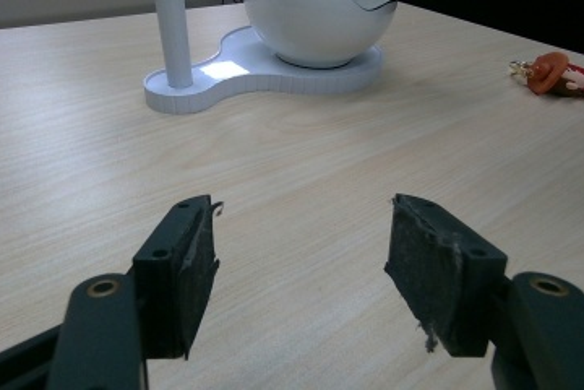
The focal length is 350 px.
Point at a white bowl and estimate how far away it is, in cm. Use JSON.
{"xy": [317, 31], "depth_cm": 27.5}
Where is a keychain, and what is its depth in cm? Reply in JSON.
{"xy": [552, 77], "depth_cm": 31.6}
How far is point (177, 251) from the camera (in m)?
0.073
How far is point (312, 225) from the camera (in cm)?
18.6
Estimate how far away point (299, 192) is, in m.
0.206
